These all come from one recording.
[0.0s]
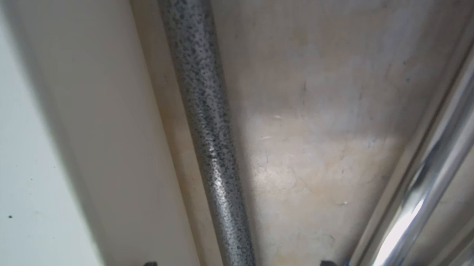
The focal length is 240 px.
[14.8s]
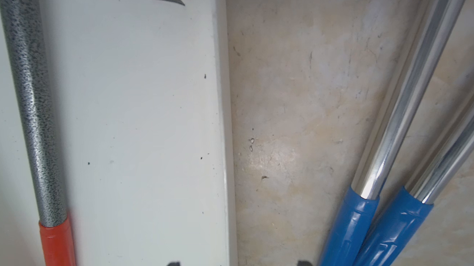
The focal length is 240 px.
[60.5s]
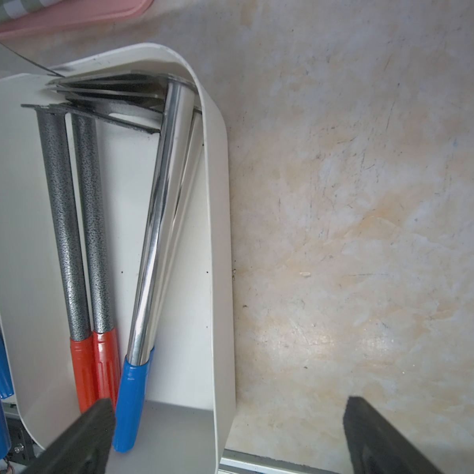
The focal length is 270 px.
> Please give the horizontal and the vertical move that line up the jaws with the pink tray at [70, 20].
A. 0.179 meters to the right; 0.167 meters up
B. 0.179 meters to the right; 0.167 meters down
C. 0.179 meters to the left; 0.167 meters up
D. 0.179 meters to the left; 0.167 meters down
C. 0.179 meters to the left; 0.167 meters up
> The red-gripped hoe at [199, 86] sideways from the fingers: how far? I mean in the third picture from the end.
0.019 meters to the left
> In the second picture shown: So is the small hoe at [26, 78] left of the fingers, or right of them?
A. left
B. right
A. left
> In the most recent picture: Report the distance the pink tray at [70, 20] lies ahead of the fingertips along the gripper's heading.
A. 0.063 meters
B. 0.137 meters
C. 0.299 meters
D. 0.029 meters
C. 0.299 meters
